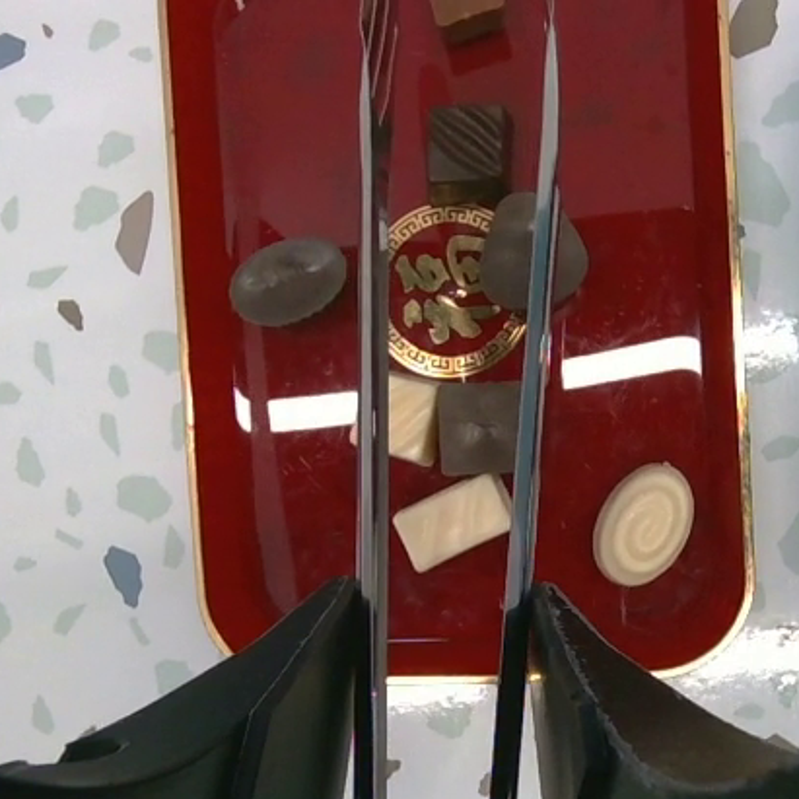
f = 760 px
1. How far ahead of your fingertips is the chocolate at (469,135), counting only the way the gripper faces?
about 14.0 centimeters
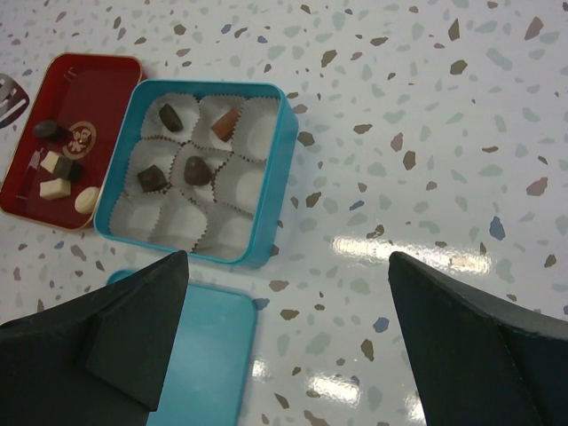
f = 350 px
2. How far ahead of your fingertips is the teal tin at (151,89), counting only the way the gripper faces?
about 29.2 centimeters
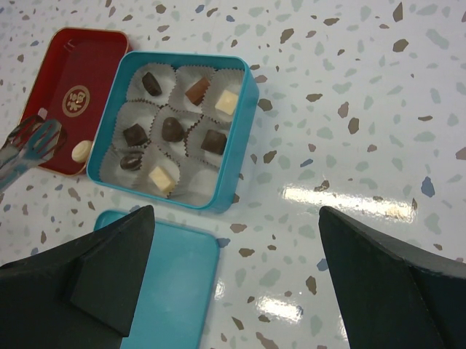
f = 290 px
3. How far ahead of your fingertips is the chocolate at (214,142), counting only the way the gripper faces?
about 18.7 centimeters
